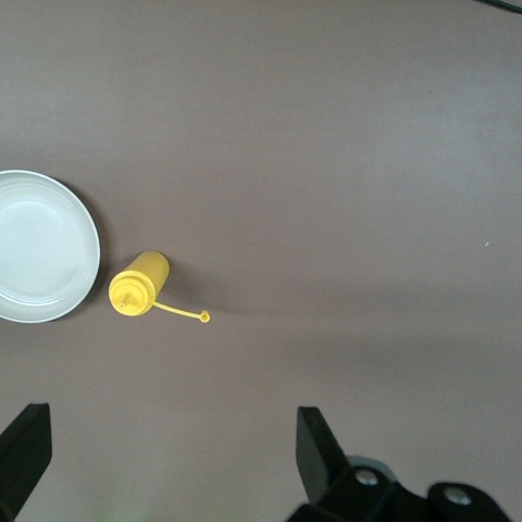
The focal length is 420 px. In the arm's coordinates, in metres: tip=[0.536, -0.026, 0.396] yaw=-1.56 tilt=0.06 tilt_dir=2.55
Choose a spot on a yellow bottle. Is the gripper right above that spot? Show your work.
Yellow bottle: at (135, 287)
Where the gripper would land: (204, 258)
Offset right in the picture ≈ -0.064 m
Offset up in the picture ≈ -0.005 m
Picture right, in the arm's axes = (cos(yaw), sin(yaw)) = (cos(-1.56), sin(-1.56)) = (0.011, -1.000)
Picture up, in the arm's axes = (-sin(yaw), cos(yaw)) = (1.000, 0.011)
Move = offset right × picture right + offset up × picture up = -0.064 × (0.011, -1.000) + (-0.005) × (1.000, 0.011) = (-0.006, 0.064) m
Target = tip + move = (0.536, -0.026) + (-0.006, 0.064) = (0.530, 0.038) m
Distance to move = √((-0.006)² + 0.064²) = 0.064 m
Lined up (within 0.02 m)? 0.064 ≥ 0.02, so no
